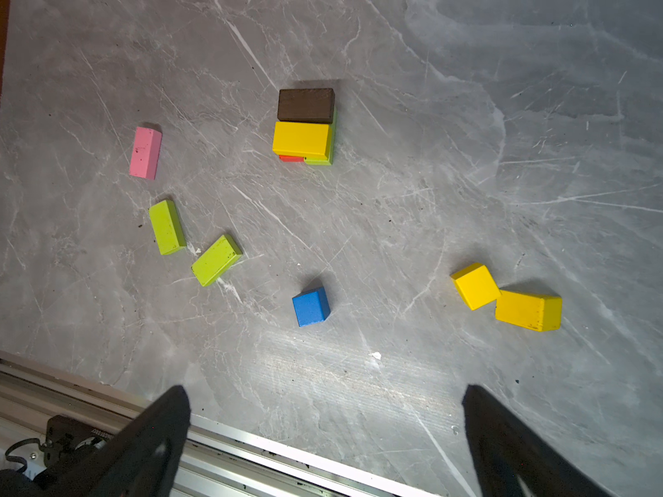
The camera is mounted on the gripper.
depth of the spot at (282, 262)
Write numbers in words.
Thirty-three centimetres

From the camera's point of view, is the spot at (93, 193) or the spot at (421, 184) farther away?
The spot at (93, 193)

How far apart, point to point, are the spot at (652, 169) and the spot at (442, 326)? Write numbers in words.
Twenty-three centimetres

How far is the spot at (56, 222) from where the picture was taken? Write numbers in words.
Forty-one centimetres

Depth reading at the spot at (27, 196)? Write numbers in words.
Forty-two centimetres

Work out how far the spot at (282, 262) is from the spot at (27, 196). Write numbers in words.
Forty-three centimetres

